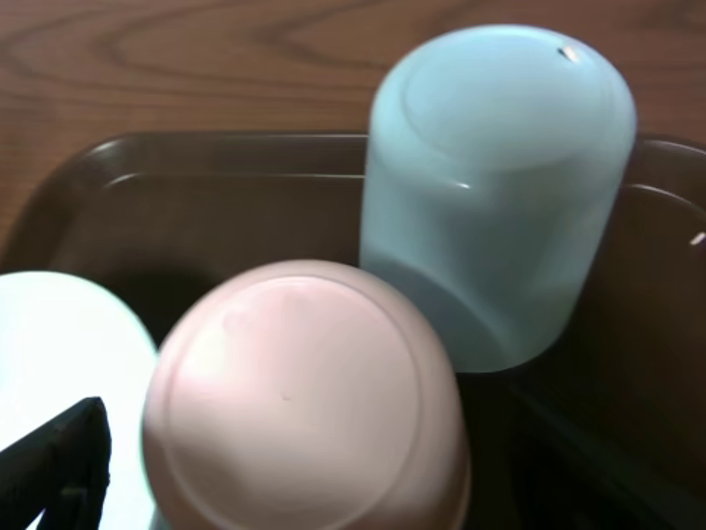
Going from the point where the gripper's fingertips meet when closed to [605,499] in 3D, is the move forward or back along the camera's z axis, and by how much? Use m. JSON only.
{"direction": "back", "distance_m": 0.030}

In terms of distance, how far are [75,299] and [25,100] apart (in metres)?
0.197

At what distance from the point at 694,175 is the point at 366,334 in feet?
0.516

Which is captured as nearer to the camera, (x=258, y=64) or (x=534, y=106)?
(x=534, y=106)

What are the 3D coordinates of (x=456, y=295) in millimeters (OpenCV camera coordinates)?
(27, 8, 130)

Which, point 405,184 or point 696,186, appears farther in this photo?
point 696,186

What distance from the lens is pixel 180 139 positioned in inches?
8.60

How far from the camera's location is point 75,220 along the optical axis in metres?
0.213

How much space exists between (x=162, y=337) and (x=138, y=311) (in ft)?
0.057

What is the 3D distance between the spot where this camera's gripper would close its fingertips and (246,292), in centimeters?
3.2

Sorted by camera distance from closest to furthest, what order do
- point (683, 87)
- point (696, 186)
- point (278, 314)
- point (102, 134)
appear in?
point (278, 314), point (696, 186), point (683, 87), point (102, 134)

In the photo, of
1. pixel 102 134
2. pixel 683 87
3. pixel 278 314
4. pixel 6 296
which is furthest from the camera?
pixel 102 134

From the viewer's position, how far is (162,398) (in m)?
0.087

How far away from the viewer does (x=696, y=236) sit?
0.177 m

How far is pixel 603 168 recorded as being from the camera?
10.5cm

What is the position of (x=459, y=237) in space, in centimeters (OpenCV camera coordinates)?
(2.4, -0.6, 11.3)

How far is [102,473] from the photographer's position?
7.3 cm

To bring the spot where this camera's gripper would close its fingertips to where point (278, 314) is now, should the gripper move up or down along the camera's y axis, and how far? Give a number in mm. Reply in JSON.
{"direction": "up", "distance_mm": 25}

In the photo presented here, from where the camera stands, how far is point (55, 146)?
0.808ft

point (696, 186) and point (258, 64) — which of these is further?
point (258, 64)

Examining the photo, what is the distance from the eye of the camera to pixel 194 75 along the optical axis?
26.2cm

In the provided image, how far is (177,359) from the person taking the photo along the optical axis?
0.295ft

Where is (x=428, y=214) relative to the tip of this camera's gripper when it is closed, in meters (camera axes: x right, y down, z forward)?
(0.026, -0.046, 0.015)

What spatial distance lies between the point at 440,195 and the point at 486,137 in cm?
1.5

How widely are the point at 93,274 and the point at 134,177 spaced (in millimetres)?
53

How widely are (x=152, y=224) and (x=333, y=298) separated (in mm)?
145

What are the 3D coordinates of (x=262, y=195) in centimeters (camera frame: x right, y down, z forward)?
(-4.0, -3.1, 20.9)
